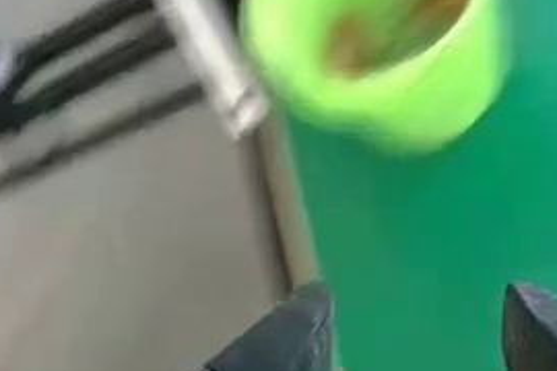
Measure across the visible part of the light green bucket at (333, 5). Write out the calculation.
True size: about 15.0 cm
Edges: (244, 5), (500, 5)
Apparent size = 500 - 244 = 256 px
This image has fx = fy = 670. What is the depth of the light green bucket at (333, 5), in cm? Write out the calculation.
Depth = focal length * true size / apparent size = 670 * 15.0 / 256 = 39.3 cm
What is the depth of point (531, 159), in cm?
42.5
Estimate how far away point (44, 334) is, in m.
1.64
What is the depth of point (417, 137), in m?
0.43
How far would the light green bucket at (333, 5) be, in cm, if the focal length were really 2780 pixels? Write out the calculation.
Depth = focal length * true size / apparent size = 2780 * 15.0 / 256 = 162.9 cm
